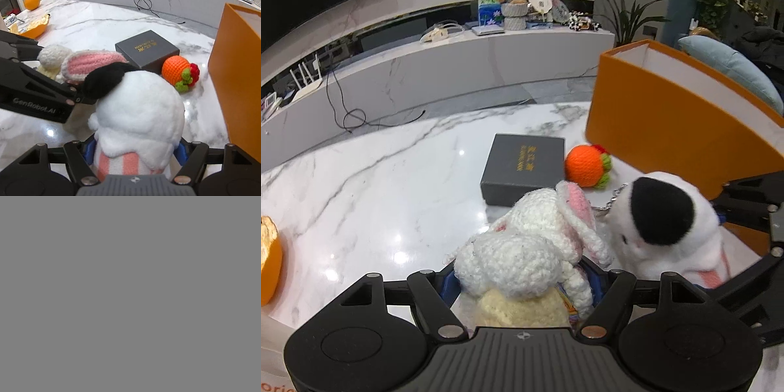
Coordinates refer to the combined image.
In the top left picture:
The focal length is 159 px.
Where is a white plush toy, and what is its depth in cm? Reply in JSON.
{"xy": [139, 110], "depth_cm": 9.2}
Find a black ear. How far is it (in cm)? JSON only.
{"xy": [103, 81], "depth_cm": 9.5}
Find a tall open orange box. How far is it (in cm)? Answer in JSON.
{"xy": [252, 72], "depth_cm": 11.0}
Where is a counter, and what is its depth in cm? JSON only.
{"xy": [101, 24], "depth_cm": 32.0}
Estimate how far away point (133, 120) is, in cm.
9.2
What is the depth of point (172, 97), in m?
0.10
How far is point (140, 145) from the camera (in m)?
0.09
